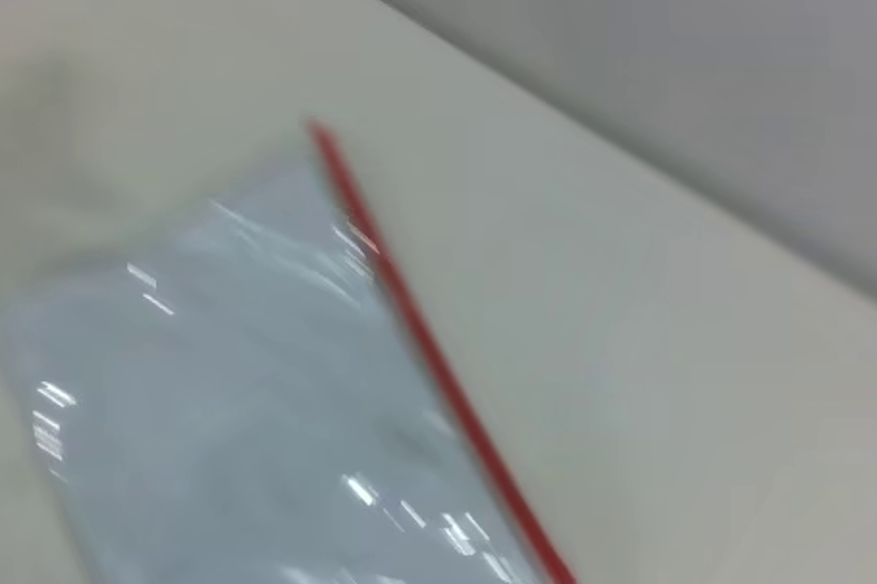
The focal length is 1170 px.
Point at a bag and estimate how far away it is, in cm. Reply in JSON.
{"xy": [243, 457], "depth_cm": 66.0}
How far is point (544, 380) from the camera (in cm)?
66.0
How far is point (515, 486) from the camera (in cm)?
64.2
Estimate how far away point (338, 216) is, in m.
0.706
